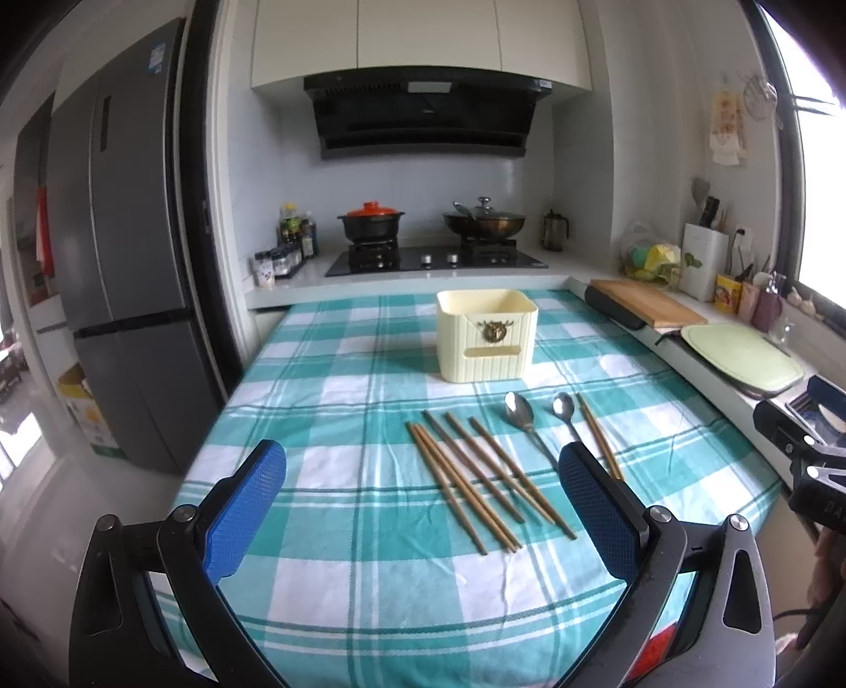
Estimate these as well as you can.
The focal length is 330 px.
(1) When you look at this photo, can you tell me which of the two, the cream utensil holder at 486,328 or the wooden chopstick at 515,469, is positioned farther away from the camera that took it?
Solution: The cream utensil holder.
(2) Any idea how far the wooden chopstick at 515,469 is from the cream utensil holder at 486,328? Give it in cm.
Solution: 22.7 cm.
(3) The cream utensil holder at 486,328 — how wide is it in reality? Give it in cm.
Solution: 16.5 cm.
